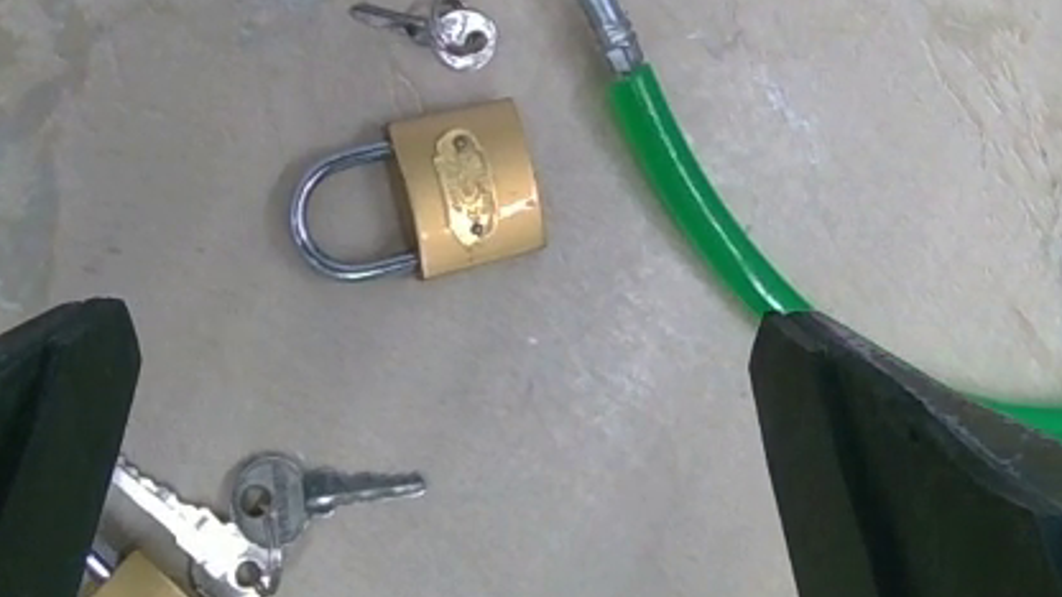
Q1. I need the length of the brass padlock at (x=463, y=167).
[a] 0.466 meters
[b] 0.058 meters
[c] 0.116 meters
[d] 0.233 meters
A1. b

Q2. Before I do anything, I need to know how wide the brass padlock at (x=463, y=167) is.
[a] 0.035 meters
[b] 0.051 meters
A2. a

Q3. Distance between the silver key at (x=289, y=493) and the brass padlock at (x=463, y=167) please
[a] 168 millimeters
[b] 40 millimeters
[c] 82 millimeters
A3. c

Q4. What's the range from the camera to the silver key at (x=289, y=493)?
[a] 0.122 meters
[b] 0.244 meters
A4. b

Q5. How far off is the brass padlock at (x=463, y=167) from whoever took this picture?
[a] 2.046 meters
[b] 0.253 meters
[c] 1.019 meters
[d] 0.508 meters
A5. b

